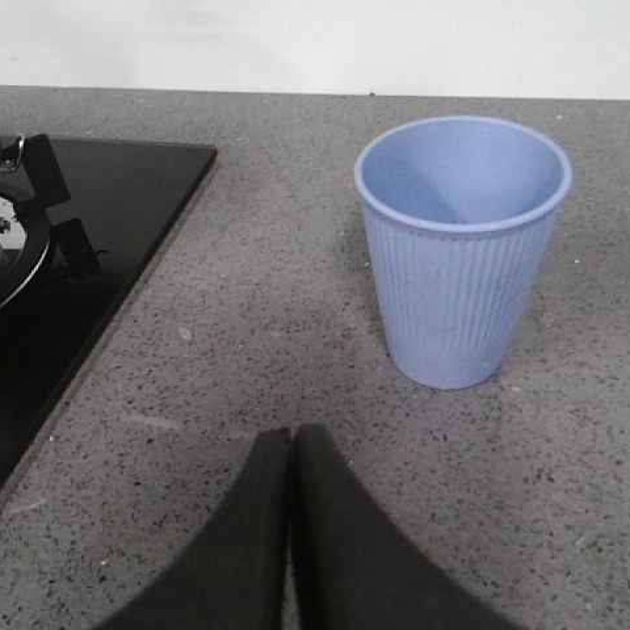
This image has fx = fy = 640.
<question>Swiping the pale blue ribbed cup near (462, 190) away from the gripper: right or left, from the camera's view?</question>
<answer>Right.</answer>
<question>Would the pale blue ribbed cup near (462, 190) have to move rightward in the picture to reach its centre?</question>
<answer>No.</answer>
